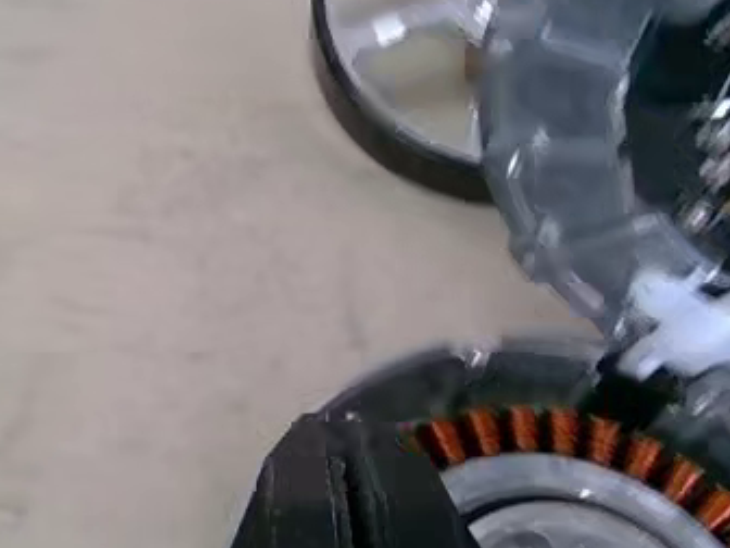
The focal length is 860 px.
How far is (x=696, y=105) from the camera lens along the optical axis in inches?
3.78

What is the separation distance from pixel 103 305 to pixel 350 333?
0.147ft

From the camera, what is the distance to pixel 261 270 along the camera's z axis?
16.2 centimetres

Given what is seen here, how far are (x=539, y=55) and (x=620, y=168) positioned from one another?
1.7 cm

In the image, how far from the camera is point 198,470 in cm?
13.3

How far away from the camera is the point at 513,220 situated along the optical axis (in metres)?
0.109

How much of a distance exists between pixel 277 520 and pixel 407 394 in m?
0.045

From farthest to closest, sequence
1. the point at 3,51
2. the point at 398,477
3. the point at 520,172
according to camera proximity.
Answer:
1. the point at 3,51
2. the point at 520,172
3. the point at 398,477

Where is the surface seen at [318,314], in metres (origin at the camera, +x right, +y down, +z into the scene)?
(-0.009, 0.007, 0.158)

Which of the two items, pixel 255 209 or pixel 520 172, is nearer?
pixel 520 172

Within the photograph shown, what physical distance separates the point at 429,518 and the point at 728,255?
0.176 ft

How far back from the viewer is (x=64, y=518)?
123 mm

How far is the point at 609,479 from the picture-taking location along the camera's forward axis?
114mm

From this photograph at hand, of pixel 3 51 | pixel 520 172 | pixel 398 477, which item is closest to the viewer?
pixel 398 477

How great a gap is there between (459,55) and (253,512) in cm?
15.0

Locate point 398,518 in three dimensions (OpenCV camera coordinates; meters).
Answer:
(0.003, 0.021, 0.075)

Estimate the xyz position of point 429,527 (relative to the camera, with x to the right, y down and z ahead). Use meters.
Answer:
(0.005, 0.022, 0.075)

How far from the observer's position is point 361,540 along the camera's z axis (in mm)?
78

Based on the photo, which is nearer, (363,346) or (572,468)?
(572,468)

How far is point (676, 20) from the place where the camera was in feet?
0.292

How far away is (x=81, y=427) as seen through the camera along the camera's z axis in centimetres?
13.4

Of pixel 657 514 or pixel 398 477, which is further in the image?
pixel 657 514
